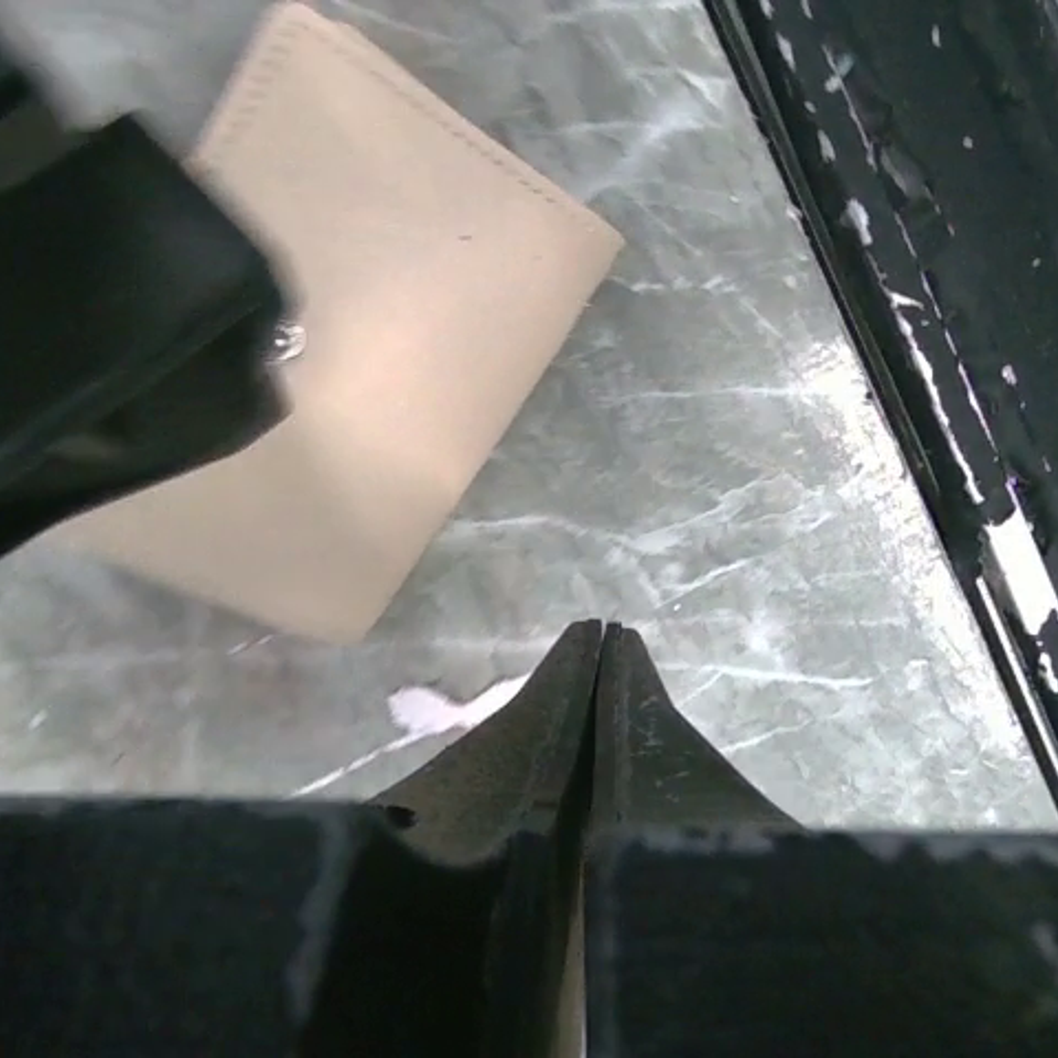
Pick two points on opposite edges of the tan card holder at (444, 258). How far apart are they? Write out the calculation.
Physical size ~ 10.9 cm
Edges: (199, 594), (452, 112)
Size in the image = sqrt((452 - 199)**2 + (594 - 112)**2) = 544 px
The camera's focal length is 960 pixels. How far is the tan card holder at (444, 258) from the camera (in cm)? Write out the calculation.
Depth = focal length * physical size / size in the image = 960 * 10.9 / 544 = 19.2 cm
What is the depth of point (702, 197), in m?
0.213
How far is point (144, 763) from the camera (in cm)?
21.7
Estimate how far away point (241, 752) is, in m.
0.219
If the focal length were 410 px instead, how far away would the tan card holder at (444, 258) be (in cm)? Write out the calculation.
Depth = focal length * physical size / size in the image = 410 * 10.9 / 544 = 8.2 cm
